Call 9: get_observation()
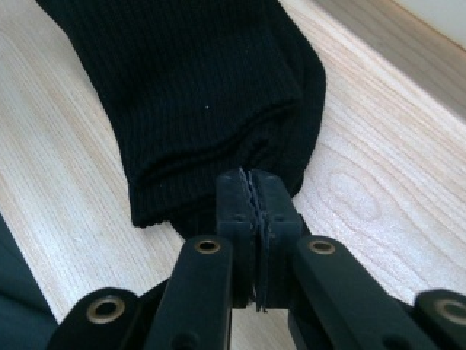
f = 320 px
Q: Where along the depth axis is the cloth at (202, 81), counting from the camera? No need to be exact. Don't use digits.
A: One hundred twenty millimetres.
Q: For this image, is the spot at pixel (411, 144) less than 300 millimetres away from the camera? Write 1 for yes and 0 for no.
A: 1
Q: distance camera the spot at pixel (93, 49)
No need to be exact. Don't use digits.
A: One hundred sixteen millimetres.
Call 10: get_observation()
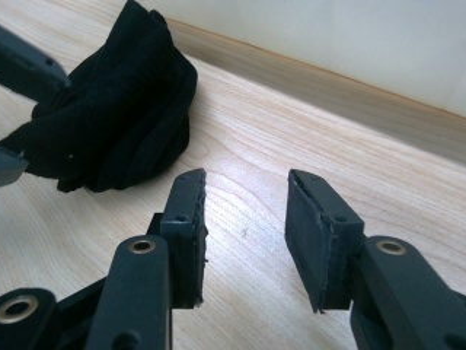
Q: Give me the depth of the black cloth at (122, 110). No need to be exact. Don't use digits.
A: One hundred forty millimetres.
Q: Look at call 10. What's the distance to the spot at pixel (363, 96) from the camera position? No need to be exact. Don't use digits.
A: One hundred sixty-five millimetres.
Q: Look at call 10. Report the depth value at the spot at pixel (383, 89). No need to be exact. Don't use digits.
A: One hundred sixty-one millimetres.
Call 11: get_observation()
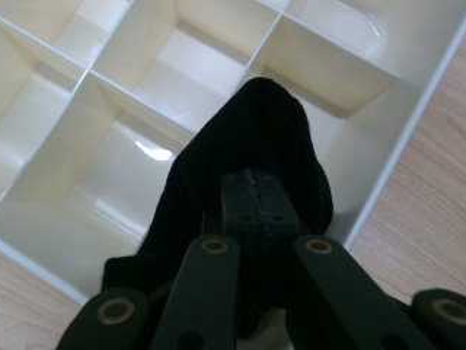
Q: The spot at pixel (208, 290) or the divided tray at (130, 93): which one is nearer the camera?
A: The spot at pixel (208, 290).
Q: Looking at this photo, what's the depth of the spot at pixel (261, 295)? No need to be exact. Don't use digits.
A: Eighty-four millimetres.
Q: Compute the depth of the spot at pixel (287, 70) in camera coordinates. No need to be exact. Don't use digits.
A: One hundred seventy-three millimetres.
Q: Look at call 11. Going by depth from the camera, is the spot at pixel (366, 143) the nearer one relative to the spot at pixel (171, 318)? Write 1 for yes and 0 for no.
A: 0
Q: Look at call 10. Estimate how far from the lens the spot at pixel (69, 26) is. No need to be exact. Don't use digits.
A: Two hundred sixty-nine millimetres.
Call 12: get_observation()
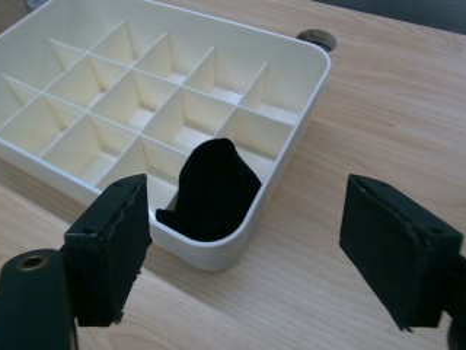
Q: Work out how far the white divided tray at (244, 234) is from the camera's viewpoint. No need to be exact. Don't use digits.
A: One hundred ninety-three millimetres.
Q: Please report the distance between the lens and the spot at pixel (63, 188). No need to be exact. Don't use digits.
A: Two hundred fifty-five millimetres.
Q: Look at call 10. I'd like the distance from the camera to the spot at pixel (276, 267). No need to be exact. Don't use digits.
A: One hundred thirty-one millimetres.
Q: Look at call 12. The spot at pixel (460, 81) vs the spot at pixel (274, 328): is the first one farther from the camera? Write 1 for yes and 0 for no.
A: 1
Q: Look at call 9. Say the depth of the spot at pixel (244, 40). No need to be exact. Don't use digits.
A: One hundred eighteen millimetres.
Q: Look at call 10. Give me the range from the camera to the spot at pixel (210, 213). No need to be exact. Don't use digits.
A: One hundred forty-nine millimetres.
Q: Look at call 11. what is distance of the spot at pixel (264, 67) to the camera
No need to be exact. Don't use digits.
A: One hundred eighty millimetres.
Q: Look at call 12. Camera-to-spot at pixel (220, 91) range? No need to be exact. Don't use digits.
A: Three hundred forty-nine millimetres.
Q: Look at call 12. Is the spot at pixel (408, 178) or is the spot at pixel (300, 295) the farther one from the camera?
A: The spot at pixel (408, 178).
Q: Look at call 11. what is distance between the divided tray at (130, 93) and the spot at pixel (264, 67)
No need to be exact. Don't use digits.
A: Eighty-four millimetres.
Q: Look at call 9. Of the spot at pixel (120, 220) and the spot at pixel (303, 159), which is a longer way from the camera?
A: The spot at pixel (120, 220).
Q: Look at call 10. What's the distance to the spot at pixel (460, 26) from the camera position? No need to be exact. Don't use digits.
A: One hundred thirteen millimetres.
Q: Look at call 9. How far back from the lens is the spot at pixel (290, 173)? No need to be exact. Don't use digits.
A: One hundred thirteen millimetres.
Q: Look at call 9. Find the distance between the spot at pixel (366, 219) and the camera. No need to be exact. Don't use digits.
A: One hundred twenty-seven millimetres.
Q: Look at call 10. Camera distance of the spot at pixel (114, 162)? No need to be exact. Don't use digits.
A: One hundred fifty-two millimetres.
